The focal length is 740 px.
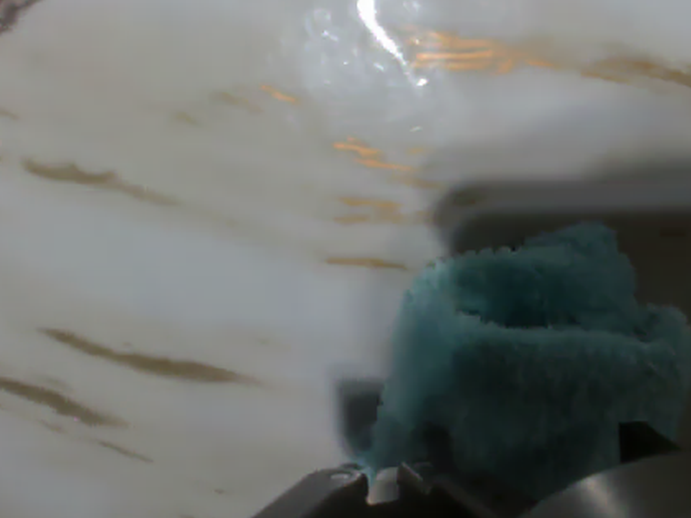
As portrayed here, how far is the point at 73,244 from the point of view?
0.268m

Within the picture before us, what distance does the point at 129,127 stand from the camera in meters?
0.259

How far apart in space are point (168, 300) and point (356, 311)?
66 mm

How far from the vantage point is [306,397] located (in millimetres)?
271

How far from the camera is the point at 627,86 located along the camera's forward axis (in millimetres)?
240

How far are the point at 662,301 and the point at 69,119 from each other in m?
0.212

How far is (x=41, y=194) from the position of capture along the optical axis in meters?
0.266

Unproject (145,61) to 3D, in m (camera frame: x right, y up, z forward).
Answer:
(-0.066, 0.065, 0.254)

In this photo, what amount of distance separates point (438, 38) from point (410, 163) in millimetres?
41

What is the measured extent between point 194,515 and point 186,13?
0.179 m

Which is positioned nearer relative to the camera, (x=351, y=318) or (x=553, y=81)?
(x=553, y=81)

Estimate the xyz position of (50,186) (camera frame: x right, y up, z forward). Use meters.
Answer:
(-0.100, 0.025, 0.265)

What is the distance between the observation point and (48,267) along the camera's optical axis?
27.0cm

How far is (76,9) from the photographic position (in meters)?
0.253

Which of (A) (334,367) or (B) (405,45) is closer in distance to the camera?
(B) (405,45)

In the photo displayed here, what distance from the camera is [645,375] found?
19.5 centimetres

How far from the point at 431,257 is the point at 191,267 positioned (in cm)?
8.4

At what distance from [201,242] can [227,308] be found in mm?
25

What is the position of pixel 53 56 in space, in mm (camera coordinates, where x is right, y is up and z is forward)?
(-96, 67, 257)

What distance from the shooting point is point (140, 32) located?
253 millimetres
